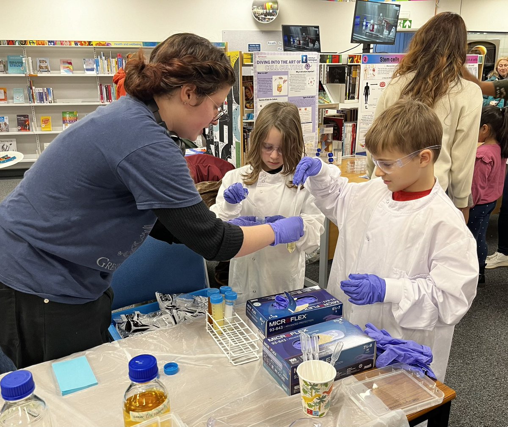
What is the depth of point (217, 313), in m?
1.29
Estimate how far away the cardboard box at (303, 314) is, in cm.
125.1
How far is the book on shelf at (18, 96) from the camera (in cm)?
695.3
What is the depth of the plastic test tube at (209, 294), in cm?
130.8
